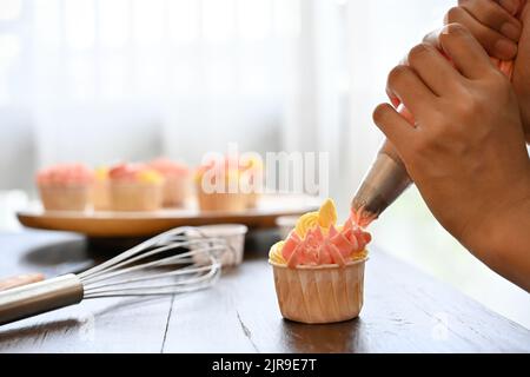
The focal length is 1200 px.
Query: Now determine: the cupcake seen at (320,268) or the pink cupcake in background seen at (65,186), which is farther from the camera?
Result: The pink cupcake in background sits farther back.
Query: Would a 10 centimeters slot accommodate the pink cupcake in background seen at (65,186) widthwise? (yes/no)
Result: Yes
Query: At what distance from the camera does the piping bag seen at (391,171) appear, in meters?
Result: It's about 0.784 meters away.
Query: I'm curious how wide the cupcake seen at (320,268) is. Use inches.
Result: About 2.5 inches.
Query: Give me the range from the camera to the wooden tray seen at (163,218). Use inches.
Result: About 43.8 inches from the camera.
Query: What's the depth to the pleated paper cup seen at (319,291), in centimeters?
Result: Roughly 77.3 centimeters.
